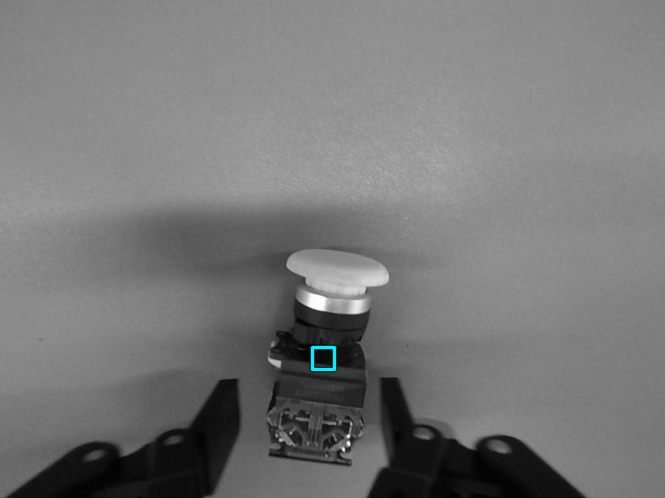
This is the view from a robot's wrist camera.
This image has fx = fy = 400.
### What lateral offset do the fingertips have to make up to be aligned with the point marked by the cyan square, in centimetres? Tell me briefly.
About 0.6 centimeters right, I think.

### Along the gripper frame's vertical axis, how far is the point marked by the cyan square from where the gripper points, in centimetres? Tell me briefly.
1.8 centimeters up.

